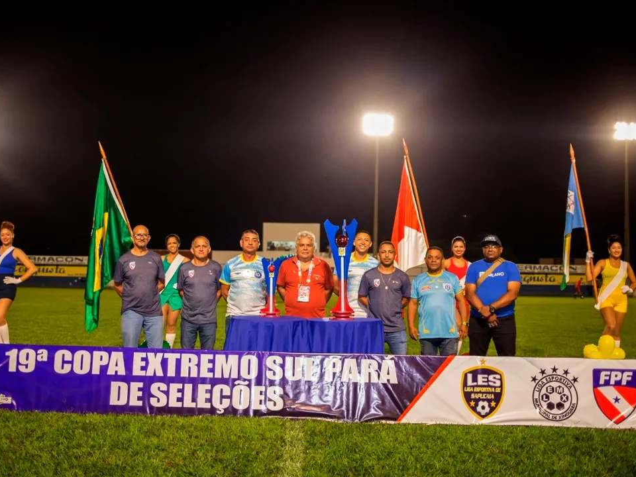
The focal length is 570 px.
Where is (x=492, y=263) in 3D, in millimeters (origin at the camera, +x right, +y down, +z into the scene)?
(2041, 292, 6695)

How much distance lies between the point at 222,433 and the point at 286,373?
0.83 meters

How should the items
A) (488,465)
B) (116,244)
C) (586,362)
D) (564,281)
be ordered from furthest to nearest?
(564,281), (116,244), (586,362), (488,465)

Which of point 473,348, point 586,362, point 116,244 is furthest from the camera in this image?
point 116,244

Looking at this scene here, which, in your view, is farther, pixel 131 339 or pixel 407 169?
pixel 407 169

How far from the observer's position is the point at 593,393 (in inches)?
210

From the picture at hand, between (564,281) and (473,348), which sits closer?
(473,348)

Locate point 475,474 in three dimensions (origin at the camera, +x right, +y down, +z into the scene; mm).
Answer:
(1137, 1704, 4136)

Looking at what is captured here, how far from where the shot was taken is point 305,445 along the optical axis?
4.68 meters

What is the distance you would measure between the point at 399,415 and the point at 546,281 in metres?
36.8

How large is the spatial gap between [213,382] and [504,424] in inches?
109

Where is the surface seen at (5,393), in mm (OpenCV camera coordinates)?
(-3034, 1503, 5496)

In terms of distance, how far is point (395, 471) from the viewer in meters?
4.15

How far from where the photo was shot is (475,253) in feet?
172

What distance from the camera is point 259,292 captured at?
21.8 ft

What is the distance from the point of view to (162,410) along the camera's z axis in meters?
5.42

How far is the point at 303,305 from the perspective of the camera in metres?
6.51

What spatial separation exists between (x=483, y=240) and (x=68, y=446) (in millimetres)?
4839

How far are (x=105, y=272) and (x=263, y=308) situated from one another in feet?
7.76

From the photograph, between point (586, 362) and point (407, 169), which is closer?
point (586, 362)

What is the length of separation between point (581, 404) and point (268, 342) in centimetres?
306

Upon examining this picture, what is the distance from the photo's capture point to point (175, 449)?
177 inches

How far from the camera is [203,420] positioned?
5.26 m
